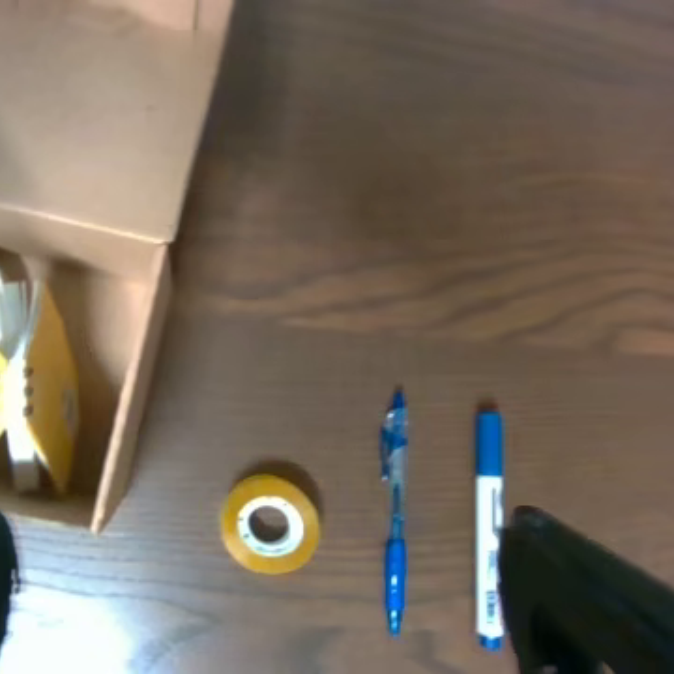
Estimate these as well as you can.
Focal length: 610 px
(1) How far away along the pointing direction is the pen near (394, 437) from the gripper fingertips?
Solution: about 0.241 metres
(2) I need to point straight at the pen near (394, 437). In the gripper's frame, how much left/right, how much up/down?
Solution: right by 0.085 metres, down by 0.140 metres
